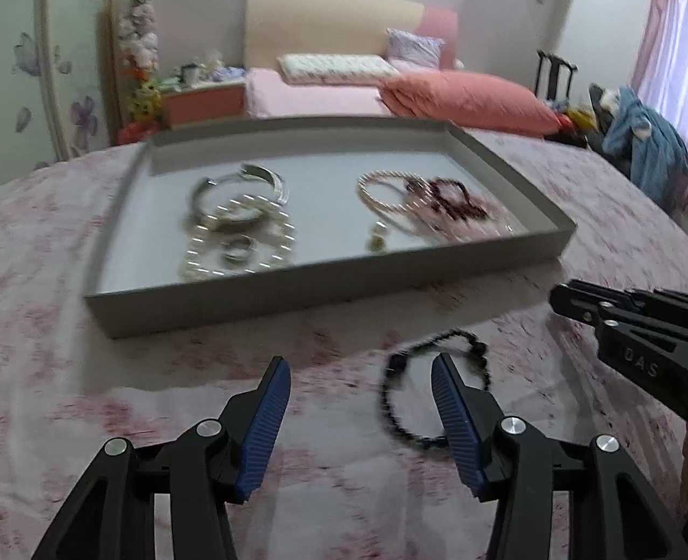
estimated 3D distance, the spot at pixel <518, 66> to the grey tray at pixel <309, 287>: 3216 millimetres.
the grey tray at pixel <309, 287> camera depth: 164 millimetres.
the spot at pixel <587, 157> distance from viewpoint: 486 millimetres.
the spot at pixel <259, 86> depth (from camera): 1498 millimetres.
